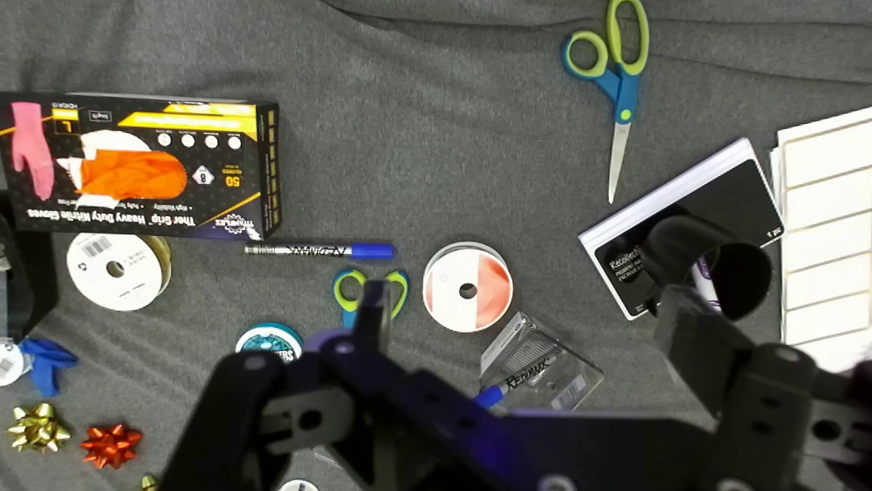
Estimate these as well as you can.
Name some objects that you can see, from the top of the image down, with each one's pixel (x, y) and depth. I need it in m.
- scissors: [621, 86], 0.505 m
- blue marker: [370, 251], 0.554 m
- ribbon spool: [116, 272], 0.552 m
- black cup: [740, 272], 0.483 m
- ribbon spool: [468, 287], 0.565 m
- scissors: [349, 307], 0.584 m
- clear plastic case: [541, 372], 0.605 m
- blue marker: [492, 395], 0.537 m
- red gift bow: [114, 447], 0.632 m

